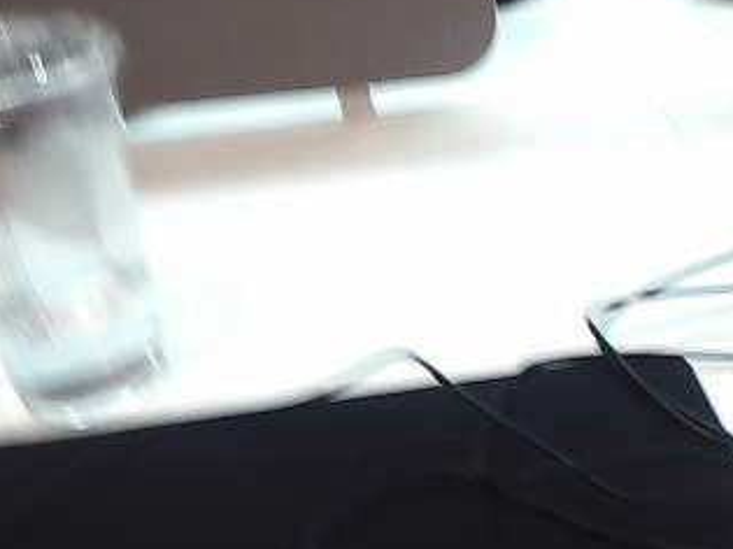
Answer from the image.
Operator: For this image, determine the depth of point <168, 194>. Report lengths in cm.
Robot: That's 65.0 centimeters.
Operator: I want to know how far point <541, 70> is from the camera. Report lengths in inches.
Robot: Point <541, 70> sits about 29.7 inches away.
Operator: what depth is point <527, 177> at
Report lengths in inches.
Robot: Roughly 23.4 inches.
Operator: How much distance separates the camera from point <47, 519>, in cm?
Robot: Around 38.5 centimeters.
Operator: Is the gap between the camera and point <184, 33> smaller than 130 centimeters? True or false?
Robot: true
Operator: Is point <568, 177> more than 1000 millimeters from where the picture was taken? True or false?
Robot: false
